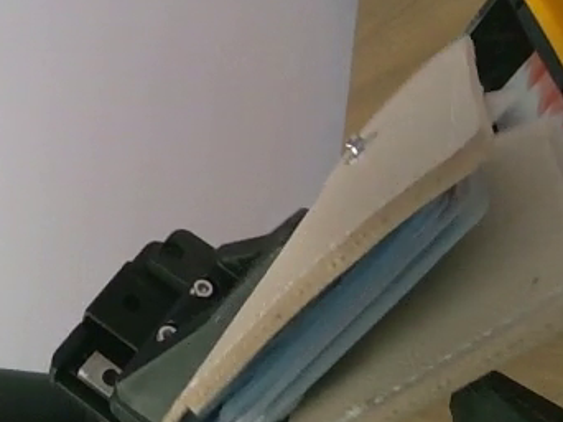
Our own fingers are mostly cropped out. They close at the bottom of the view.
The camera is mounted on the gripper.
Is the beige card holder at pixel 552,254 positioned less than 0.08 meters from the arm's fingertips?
yes
